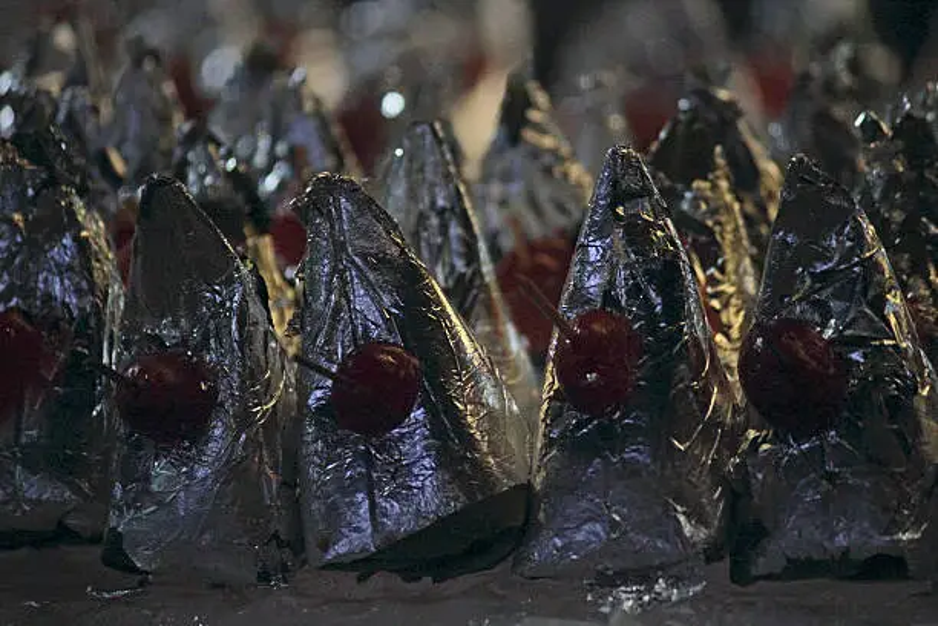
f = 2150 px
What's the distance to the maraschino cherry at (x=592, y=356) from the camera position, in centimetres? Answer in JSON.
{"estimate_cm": 37.7}

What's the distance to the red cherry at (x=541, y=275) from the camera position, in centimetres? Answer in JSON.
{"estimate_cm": 50.4}

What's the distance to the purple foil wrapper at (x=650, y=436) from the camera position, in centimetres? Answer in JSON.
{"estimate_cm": 37.7}

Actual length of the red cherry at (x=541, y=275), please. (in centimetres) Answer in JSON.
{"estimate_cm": 2.7}

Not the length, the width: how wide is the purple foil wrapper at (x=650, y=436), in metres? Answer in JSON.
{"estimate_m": 0.034}

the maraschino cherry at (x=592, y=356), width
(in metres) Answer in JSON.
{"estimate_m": 0.016}

